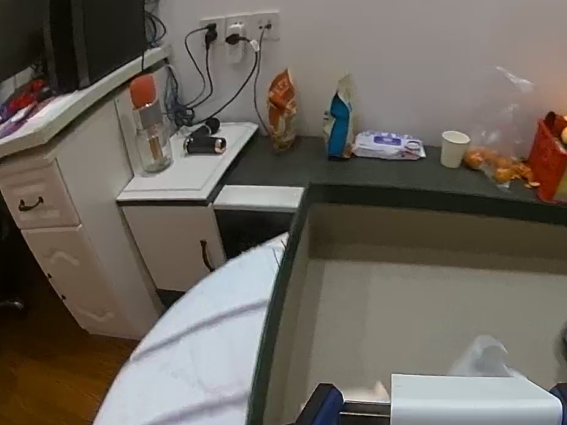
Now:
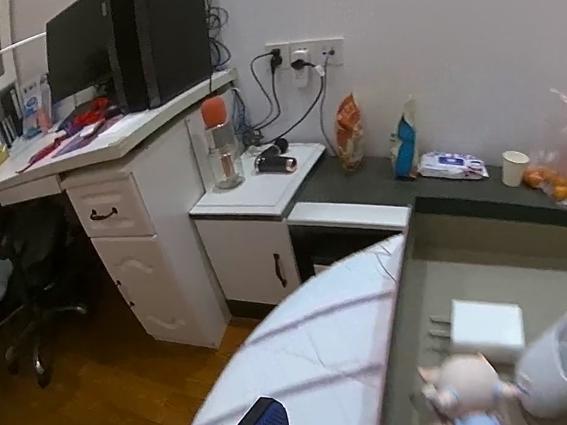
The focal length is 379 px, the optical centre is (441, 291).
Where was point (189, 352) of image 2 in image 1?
[118, 346]
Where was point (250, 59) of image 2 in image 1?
[184, 35]
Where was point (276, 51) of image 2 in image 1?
[212, 25]
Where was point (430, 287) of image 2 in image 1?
[327, 293]
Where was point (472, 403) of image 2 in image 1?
out of view
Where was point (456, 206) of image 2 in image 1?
[362, 192]
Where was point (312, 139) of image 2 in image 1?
[245, 118]
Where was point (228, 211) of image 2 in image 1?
[154, 197]
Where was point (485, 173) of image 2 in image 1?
[422, 154]
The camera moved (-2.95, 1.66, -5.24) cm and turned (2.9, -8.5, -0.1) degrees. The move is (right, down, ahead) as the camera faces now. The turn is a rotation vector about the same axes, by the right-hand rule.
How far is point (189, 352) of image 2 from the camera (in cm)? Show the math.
Match in image 1: (118, 346)
Lens distortion: too large to triangulate
Depth ≈ 103.9 cm
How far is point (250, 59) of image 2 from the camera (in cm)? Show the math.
Match in image 1: (184, 35)
Lens distortion: too large to triangulate
Depth ≈ 89.4 cm
